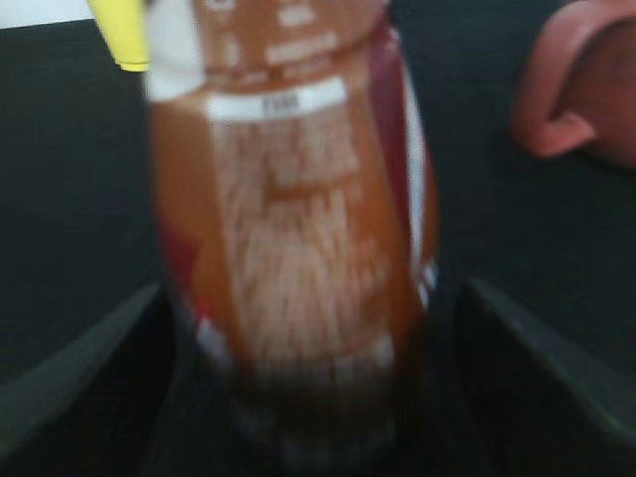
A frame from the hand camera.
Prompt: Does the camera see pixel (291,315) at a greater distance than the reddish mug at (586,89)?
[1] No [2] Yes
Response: [1] No

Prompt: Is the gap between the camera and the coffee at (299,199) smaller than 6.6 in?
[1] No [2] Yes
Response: [2] Yes

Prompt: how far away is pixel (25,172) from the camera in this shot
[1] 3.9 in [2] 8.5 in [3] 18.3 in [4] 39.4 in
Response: [2] 8.5 in

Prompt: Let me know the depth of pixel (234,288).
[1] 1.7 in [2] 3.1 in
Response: [2] 3.1 in

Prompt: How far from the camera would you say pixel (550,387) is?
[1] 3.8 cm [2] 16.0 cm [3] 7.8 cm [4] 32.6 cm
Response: [3] 7.8 cm

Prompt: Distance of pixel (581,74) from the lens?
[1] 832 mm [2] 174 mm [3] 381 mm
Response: [2] 174 mm

